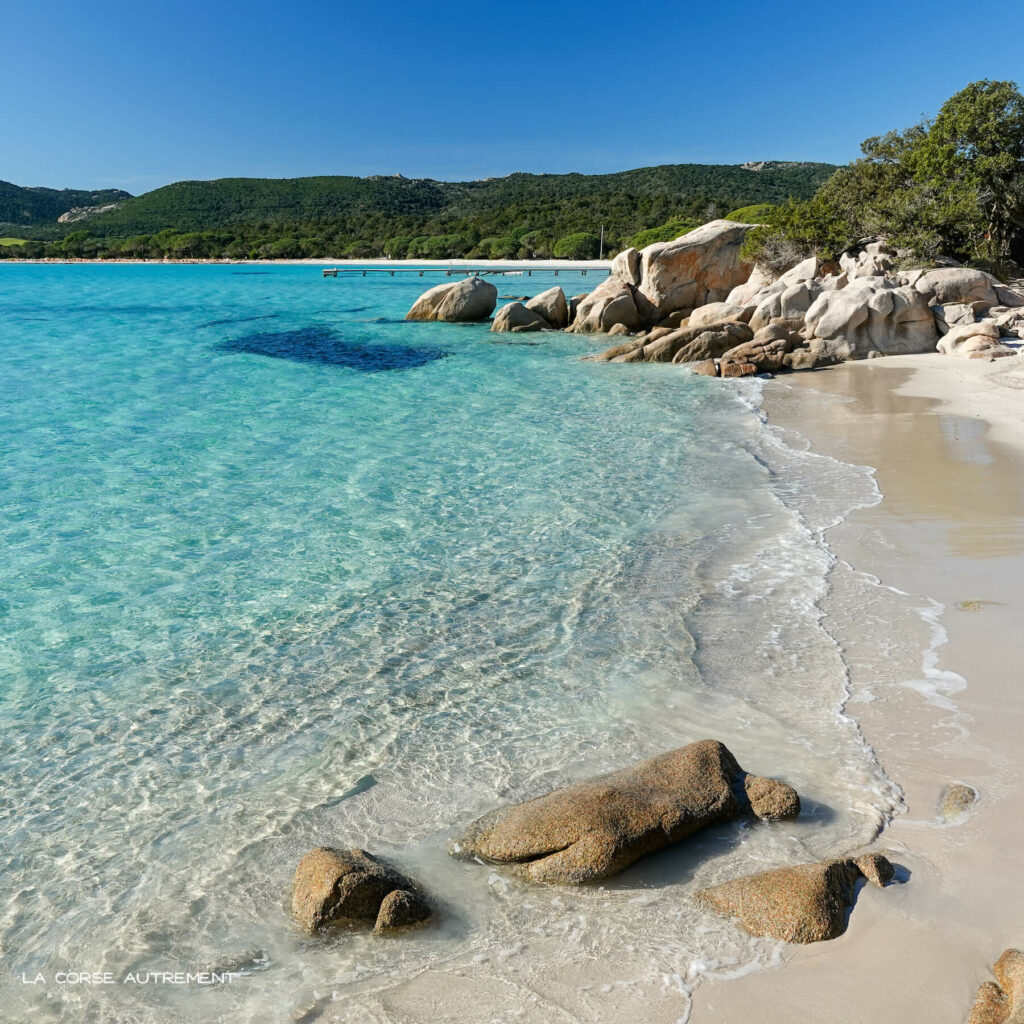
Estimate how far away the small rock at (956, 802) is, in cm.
402.3
